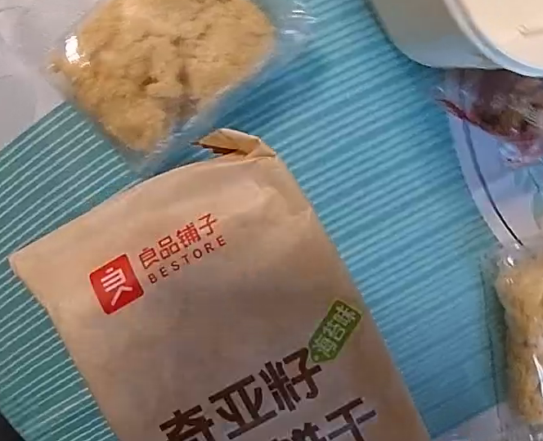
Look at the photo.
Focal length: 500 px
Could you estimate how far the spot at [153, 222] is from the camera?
~3.6 in
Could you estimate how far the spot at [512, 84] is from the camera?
~7.1 in
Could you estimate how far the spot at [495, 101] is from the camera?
~7.2 in
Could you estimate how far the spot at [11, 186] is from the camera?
~7.8 in
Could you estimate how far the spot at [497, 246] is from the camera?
~8.6 in
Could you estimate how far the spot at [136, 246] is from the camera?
~3.6 in
